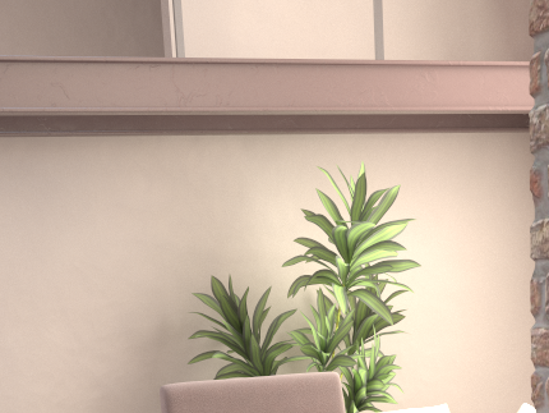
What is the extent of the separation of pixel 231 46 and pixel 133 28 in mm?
1776

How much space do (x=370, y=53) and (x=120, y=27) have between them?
2002mm

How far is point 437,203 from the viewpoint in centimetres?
618

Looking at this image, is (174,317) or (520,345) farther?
(520,345)

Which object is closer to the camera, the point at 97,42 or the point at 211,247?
the point at 211,247

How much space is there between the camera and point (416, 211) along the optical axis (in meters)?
6.15

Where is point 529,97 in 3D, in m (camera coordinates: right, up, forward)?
(1.15, 0.47, 5.57)

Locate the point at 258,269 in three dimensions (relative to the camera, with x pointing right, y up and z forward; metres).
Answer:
(-0.08, -0.30, 5.87)

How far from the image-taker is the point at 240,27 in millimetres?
6042

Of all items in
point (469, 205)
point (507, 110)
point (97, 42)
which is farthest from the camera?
point (97, 42)

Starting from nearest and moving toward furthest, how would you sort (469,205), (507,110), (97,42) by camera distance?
(507,110), (469,205), (97,42)

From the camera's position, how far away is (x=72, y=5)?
756 cm

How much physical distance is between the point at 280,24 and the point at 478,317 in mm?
1745

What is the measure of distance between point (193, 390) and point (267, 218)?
1325 mm

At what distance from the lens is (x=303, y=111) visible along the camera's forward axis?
5239 millimetres

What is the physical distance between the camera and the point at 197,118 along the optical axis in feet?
19.1

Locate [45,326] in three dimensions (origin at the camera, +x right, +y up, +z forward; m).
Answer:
(-1.08, -0.55, 5.55)

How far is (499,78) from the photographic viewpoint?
5535 mm

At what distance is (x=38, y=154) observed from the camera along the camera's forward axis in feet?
18.4

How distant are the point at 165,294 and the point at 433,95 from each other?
60.5 inches

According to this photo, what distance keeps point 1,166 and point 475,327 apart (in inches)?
98.6

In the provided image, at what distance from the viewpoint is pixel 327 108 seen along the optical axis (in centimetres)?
525
